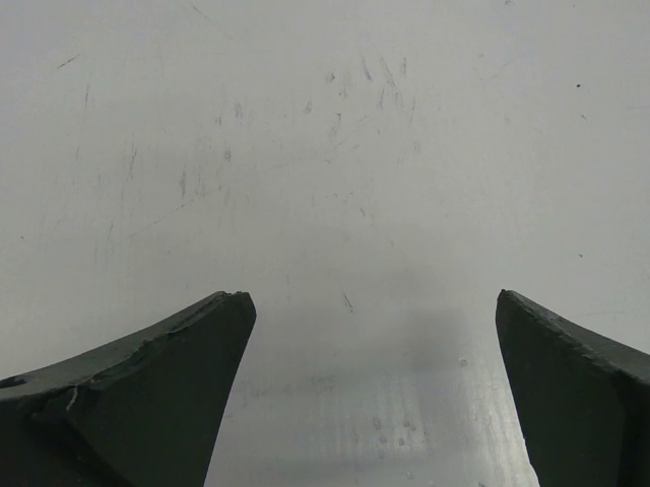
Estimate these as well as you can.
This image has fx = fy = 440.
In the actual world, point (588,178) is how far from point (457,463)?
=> 152 mm
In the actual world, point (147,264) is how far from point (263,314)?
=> 62 mm
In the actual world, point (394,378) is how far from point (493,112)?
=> 148 mm
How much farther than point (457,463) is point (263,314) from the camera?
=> 28 mm
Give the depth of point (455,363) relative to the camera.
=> 190 mm
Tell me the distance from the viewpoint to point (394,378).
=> 191 mm
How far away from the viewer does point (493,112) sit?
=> 229 mm
